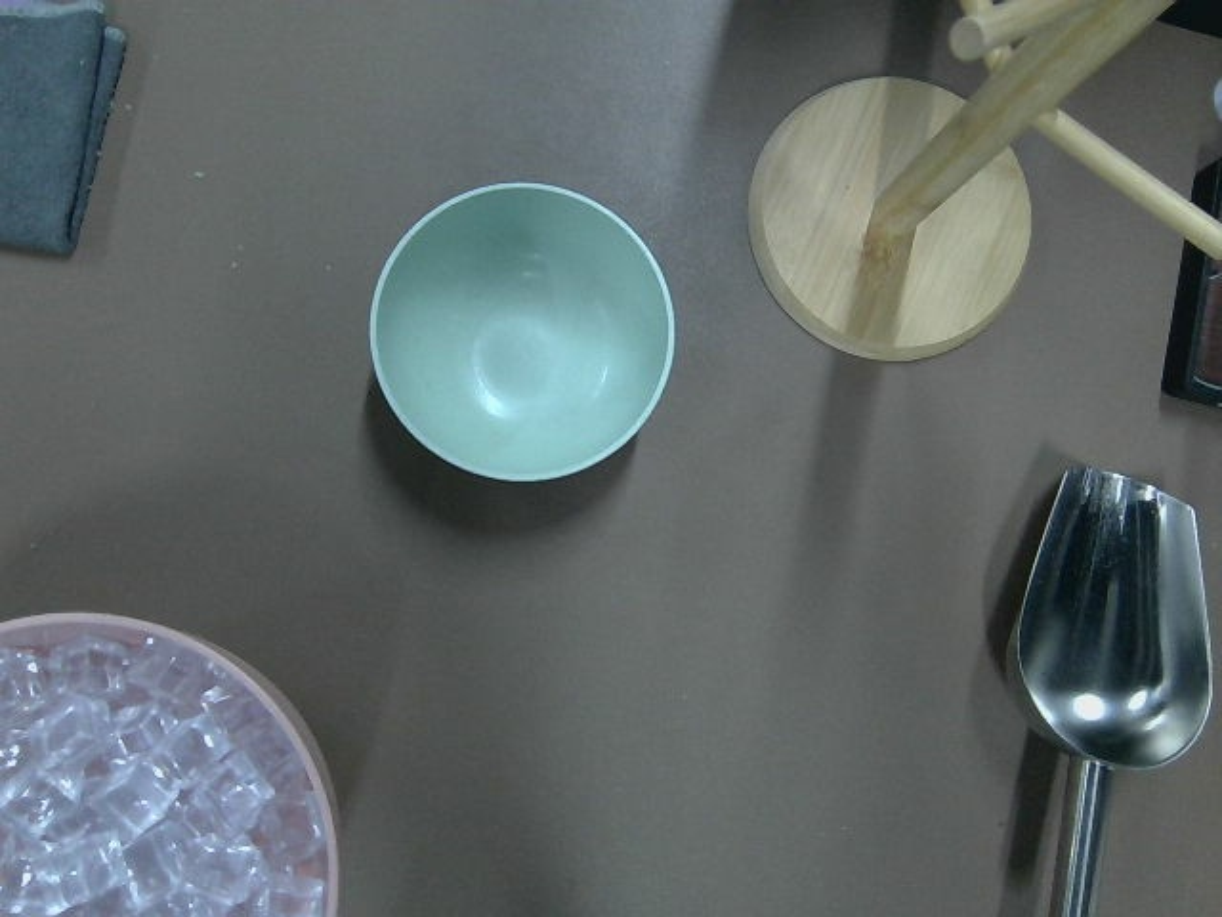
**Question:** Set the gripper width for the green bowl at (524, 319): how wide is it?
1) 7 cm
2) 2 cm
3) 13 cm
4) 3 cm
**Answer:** 3) 13 cm

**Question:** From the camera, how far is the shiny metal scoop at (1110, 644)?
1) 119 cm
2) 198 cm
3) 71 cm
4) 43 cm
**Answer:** 4) 43 cm

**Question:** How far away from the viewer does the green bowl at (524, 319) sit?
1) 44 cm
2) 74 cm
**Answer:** 1) 44 cm

